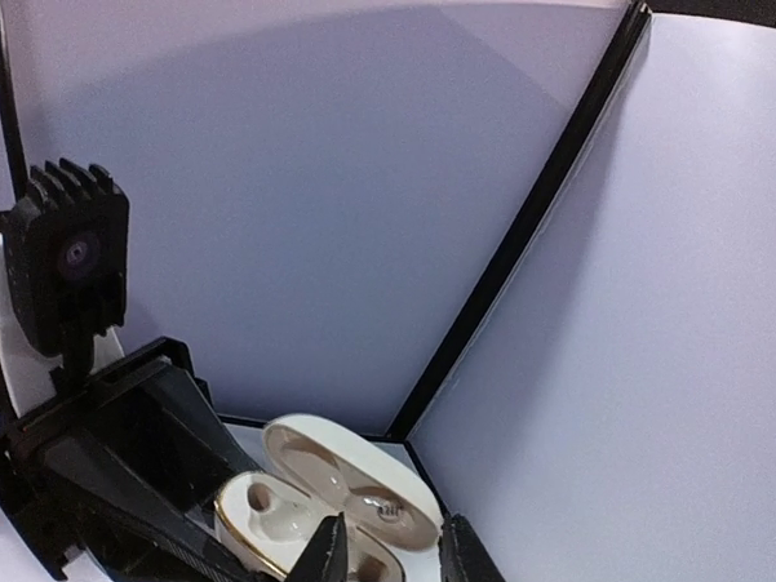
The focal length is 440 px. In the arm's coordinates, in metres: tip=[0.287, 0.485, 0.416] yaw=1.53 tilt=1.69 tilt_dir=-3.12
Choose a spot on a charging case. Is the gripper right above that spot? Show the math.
Charging case: pixel (333, 471)
Spot straight below the gripper: (374, 561)
Error right in the picture: about -0.017 m
Error up in the picture: about 0.014 m
Picture right, in the arm's axes = (cos(yaw), sin(yaw)) = (cos(1.53), sin(1.53)) = (0.041, 0.999)
Picture up, in the arm's axes = (-sin(yaw), cos(yaw)) = (-0.999, 0.041)
Move = error right * picture right + error up * picture up = -0.017 * (0.041, 0.999) + 0.014 * (-0.999, 0.041) = (-0.015, -0.016) m
Goal = tip + move = (0.287, 0.485) + (-0.015, -0.016) = (0.272, 0.469) m
Distance to move = sqrt((-0.015)^2 + (-0.016)^2) = 0.022 m
Lined up (within 0.02 m)? 0.022 >= 0.02, so no
